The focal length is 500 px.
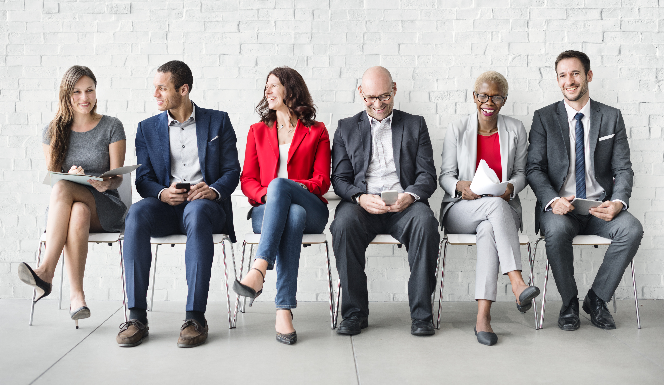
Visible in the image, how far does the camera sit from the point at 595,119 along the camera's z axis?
112 inches

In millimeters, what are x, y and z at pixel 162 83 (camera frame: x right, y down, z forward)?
(-910, -584, 2705)

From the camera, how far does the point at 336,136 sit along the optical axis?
288cm

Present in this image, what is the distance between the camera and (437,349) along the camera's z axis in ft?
7.35

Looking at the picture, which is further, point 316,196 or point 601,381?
point 316,196

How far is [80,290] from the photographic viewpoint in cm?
247

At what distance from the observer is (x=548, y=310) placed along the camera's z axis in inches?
117

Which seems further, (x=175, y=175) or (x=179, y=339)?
(x=175, y=175)

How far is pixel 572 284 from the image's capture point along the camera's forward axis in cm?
260

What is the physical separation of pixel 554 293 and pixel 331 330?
5.39 ft

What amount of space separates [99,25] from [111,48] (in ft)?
0.55

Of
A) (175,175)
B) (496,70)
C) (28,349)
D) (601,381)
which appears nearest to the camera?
(601,381)

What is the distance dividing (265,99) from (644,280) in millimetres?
2692

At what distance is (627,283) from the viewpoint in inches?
129

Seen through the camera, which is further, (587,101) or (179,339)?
(587,101)

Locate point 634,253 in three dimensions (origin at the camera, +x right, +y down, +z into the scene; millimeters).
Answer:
(1551, 311, 2588)

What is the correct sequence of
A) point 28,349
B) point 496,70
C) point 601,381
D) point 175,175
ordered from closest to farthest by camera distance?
point 601,381
point 28,349
point 175,175
point 496,70

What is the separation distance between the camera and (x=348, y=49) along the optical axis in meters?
3.24

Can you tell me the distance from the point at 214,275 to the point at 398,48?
6.21 feet

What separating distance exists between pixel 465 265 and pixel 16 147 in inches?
118

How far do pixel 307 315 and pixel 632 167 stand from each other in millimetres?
2279

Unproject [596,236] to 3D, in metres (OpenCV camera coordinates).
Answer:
(1.38, 0.23, 2.63)

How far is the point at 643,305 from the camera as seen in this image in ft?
10.3
